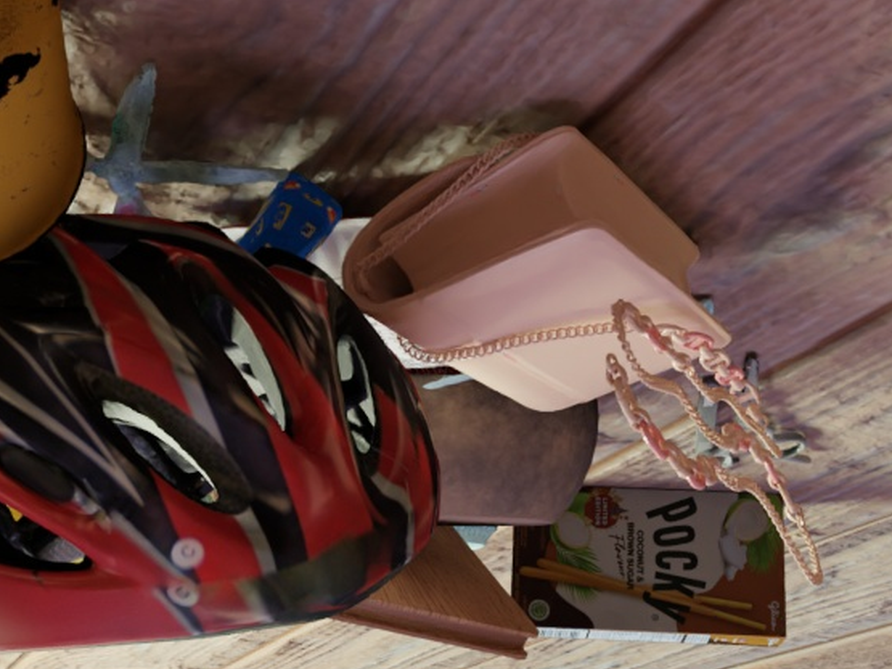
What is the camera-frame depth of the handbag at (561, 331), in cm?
60.5
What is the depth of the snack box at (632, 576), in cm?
102.1
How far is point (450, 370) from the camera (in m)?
0.72
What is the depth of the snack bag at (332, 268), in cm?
71.5
